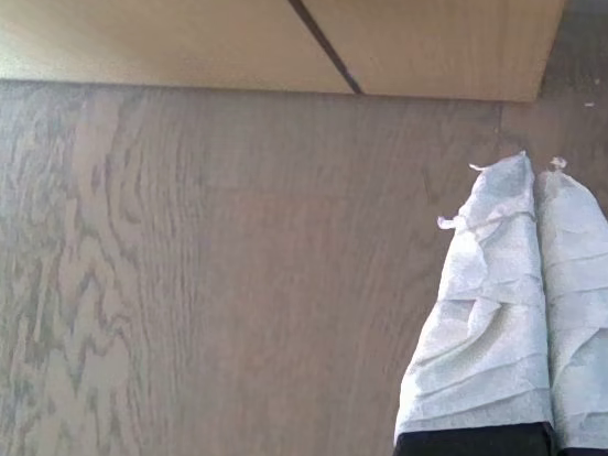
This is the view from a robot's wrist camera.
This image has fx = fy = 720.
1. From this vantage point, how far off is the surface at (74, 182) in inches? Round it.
Depth: 29 in.
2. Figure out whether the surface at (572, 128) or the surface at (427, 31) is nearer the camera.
Closer: the surface at (427, 31)
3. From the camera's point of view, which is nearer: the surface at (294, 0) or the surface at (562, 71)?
The surface at (294, 0) is closest.
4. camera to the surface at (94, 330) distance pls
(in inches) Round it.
Looks like 29 in.
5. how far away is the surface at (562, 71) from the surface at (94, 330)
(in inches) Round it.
Around 20 in, point to point.
